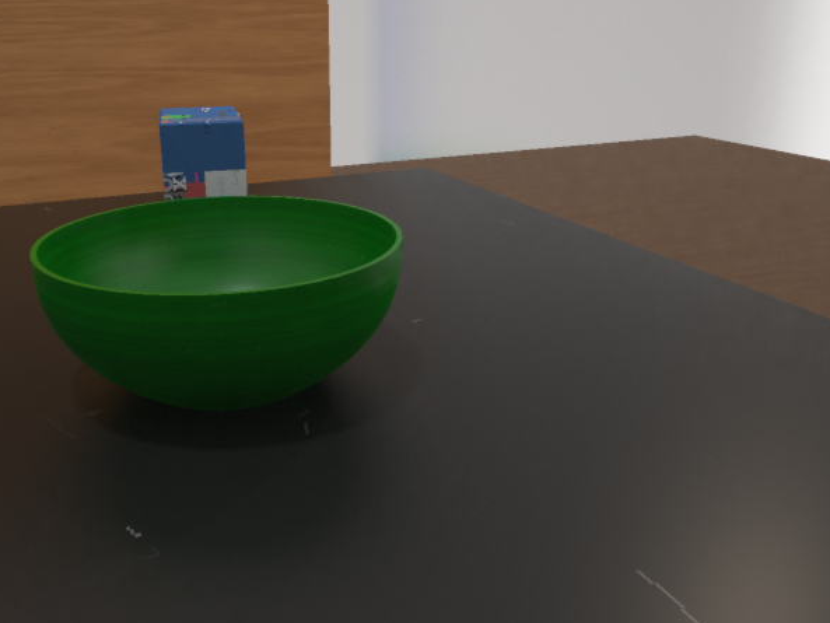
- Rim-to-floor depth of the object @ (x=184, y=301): 4 centimeters
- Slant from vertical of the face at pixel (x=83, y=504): 90°
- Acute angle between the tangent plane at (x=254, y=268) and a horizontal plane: 59°
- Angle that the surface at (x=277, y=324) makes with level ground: 83°
